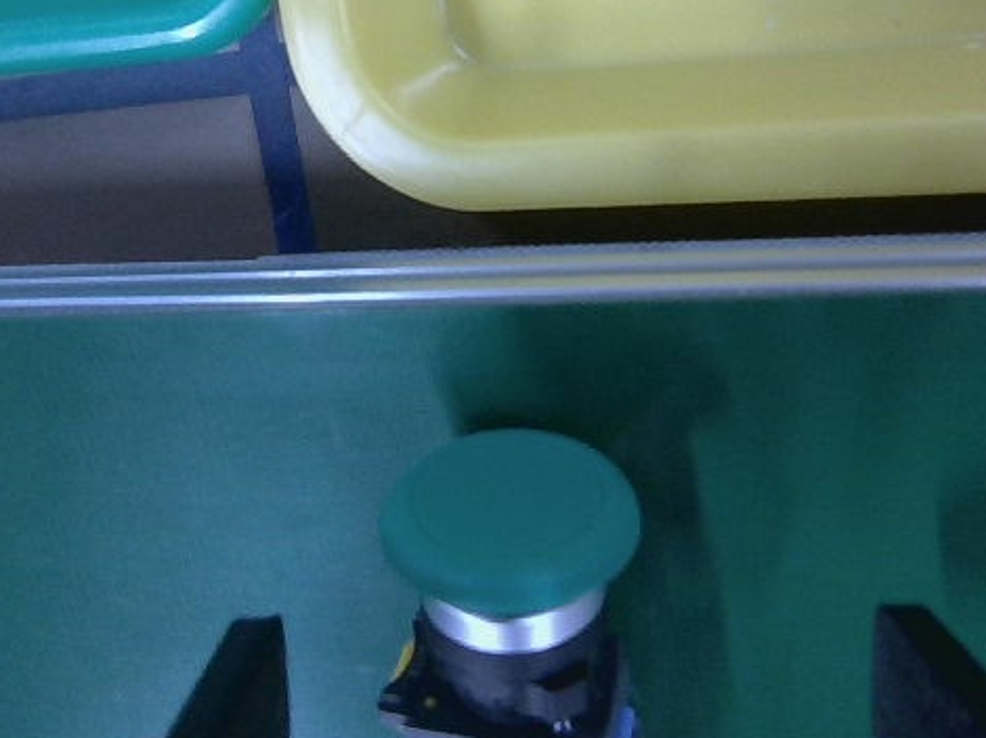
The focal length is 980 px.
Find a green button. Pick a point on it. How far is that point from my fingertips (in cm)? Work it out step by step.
Where the fingertips would meet: at (573, 634), depth ~ 16.0 cm
Green button: at (508, 523), depth ~ 14.5 cm
Forward = object depth - fingertip depth = 14.5 - 16.0 = -1.5 cm
Right of the fingertips ~ -1.1 cm
Down from the fingertips ~ -2.2 cm
Distance = sqrt(forward**2 + right**2 + down**2) = sqrt((-1.5)**2 + (-1.1)**2 + (-2.2)**2) = 2.9 cm
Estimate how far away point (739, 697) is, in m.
0.166
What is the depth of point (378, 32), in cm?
19.1
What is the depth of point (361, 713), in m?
0.186
